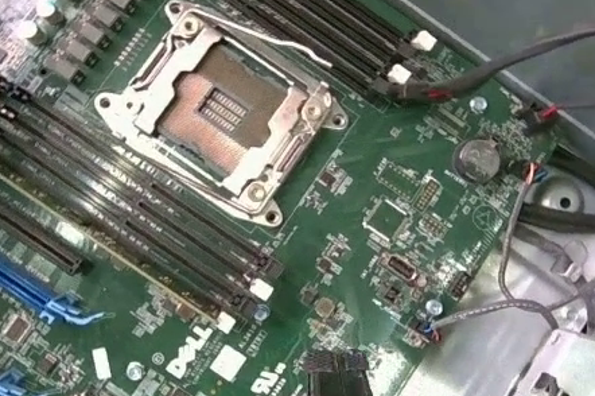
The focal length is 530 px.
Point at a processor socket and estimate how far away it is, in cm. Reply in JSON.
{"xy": [224, 112], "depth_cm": 25.0}
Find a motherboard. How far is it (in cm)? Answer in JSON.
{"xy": [160, 190], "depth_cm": 24.2}
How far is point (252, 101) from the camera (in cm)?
24.9
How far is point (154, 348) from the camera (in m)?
0.24
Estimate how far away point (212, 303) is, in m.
0.24
